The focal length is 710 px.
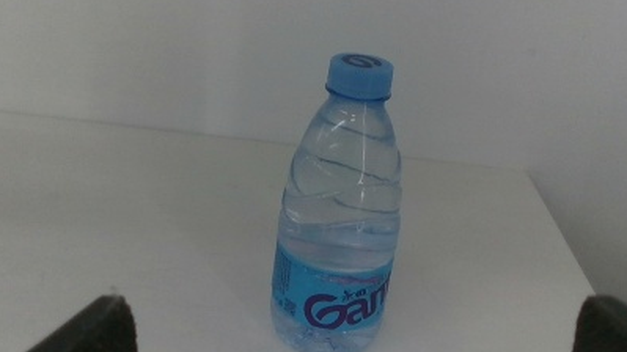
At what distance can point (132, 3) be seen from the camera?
59.2 cm

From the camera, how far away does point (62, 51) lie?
24.07 inches

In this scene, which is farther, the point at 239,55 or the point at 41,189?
the point at 239,55

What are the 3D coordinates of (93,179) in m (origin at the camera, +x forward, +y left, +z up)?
(0.549, 0.170, -0.003)

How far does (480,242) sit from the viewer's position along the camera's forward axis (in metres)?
0.539

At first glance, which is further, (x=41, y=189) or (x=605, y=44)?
(x=605, y=44)

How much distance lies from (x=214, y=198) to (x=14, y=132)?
0.196 metres

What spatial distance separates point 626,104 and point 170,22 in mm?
402

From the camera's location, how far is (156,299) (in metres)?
0.426

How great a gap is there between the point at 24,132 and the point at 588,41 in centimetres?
48.7

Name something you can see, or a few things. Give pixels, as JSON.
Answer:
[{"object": "water bottle", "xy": [341, 211]}]

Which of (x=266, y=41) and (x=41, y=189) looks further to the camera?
(x=266, y=41)

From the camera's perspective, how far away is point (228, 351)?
15.44 inches

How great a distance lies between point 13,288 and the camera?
1.369 ft

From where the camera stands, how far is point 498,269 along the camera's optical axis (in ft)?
1.669

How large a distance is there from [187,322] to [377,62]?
0.186 metres

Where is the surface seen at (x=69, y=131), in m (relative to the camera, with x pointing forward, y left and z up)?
(0.621, 0.214, 0.039)

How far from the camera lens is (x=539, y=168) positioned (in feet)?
2.158
